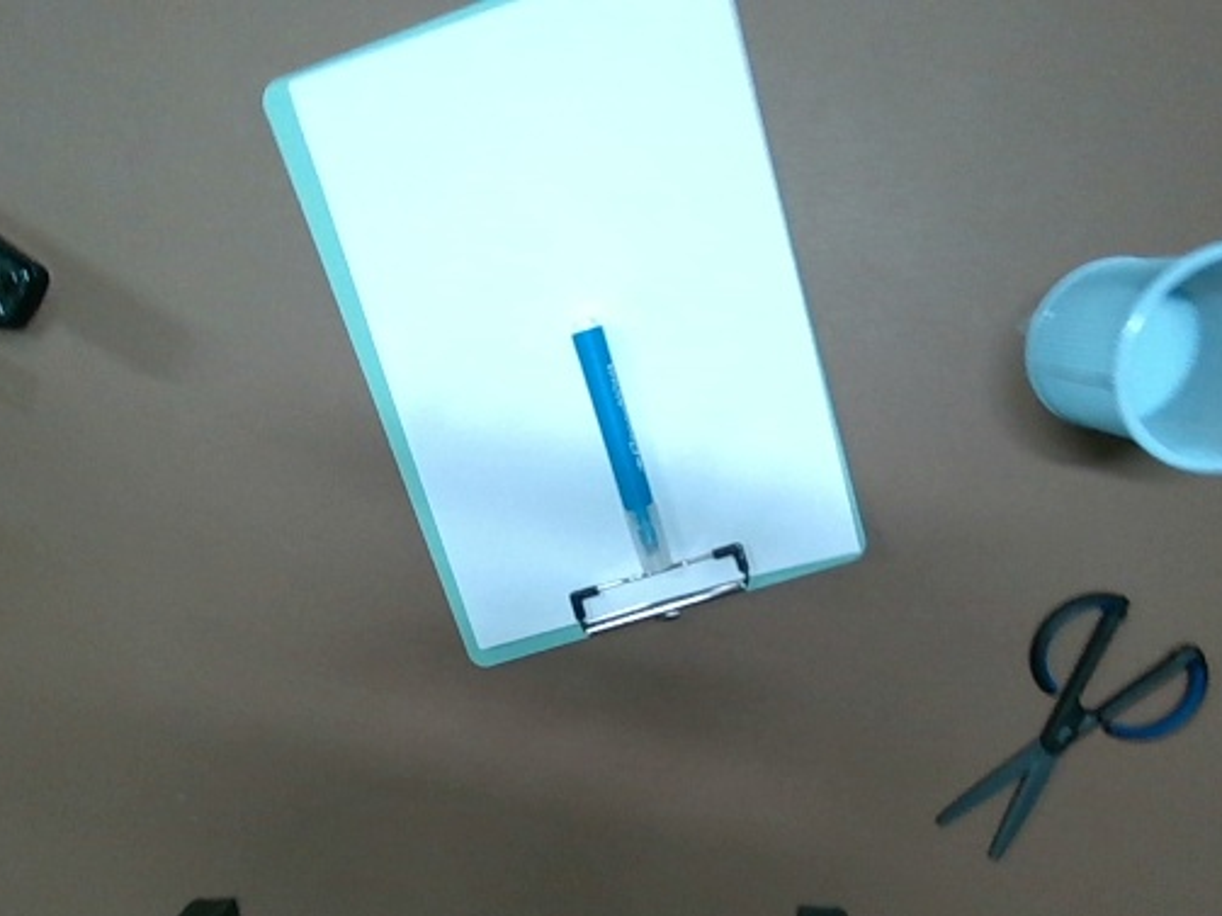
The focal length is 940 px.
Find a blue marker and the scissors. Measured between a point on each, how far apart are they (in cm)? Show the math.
Blue marker: at (591, 341), depth: about 46.2 cm
Scissors: at (1072, 717), depth: about 50.8 cm
Gap in the image plane: about 32.4 cm
Depth gap = 50.8 - 46.2 = 4.6 cm
Total distance = sqrt(gap in the image plane^2 + depth gap^2) = sqrt(32.4^2 + 4.6^2) = 32.7 cm
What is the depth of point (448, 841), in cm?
55.3
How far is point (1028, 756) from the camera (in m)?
0.517
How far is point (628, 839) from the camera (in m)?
0.546
